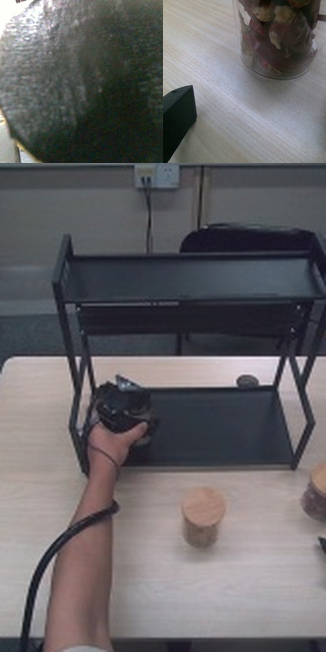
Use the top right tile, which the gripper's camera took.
- So how far is pixel (183, 7) from the jar near (280, 37)?
- 12.1 centimeters
- If I drew a straight line from pixel (232, 62) to pixel (204, 79), how long would it be?
- 2.6 centimeters
- distance camera the jar near (280, 37)
- 7.5 centimeters
- Along the viewing direction, how far away is pixel (282, 83)?
- 10.7 centimeters
- Report the depth value at pixel (232, 62).
- 11.7 centimeters
- Could you estimate how far pixel (301, 130) is from the camera?
- 9.1 centimeters
- Kindly provide the distance between pixel (250, 98) and pixel (301, 130).
- 3.9 centimeters
